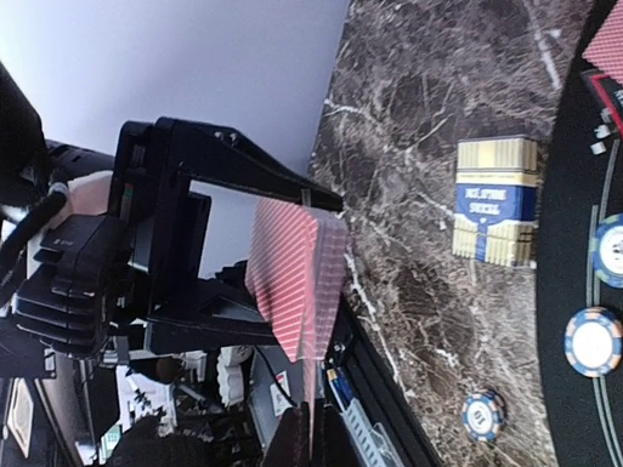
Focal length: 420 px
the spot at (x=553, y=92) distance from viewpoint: 9.5 in.
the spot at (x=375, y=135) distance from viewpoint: 18.0 in.
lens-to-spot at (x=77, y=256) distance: 4.0 in.
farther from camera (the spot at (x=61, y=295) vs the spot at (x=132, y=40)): The spot at (x=132, y=40).
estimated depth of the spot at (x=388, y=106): 17.2 in.
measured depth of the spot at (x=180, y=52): 20.8 in.
